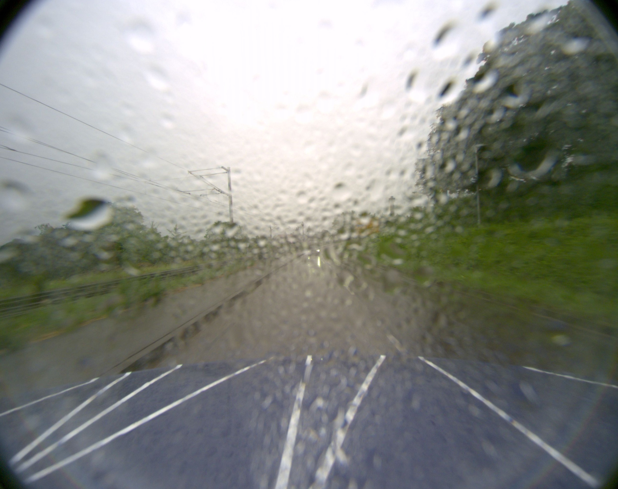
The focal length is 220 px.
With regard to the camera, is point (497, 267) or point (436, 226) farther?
point (436, 226)

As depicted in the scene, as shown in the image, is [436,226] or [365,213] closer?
[436,226]

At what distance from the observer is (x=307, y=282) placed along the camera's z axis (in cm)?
918

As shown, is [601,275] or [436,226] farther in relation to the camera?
[436,226]

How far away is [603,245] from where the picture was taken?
17.7 ft

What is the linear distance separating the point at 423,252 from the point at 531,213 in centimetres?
701

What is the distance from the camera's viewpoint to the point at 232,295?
264 inches

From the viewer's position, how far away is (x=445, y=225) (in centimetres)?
2078

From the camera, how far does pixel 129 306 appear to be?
4871 mm

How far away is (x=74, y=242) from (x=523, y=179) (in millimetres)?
56802

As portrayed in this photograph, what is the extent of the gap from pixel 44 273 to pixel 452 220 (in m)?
51.6

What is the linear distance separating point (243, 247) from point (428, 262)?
56332 millimetres

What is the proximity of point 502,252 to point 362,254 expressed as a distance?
53.5 feet

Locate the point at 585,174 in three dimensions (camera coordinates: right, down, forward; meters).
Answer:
(13.74, -3.59, 10.82)

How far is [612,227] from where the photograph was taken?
5.80 meters

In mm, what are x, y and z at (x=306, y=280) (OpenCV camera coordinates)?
(-185, 1549, 10148)

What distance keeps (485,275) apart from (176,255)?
132 feet

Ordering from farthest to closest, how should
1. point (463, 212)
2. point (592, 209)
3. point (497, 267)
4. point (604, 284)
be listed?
point (463, 212) → point (592, 209) → point (497, 267) → point (604, 284)

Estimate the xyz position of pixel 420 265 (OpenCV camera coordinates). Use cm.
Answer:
(538, 92, 1060)

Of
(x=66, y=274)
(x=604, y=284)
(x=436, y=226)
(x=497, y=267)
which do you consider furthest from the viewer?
(x=66, y=274)

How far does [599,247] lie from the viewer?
529cm

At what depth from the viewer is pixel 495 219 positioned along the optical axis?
15667mm

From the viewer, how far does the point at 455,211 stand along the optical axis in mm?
20526
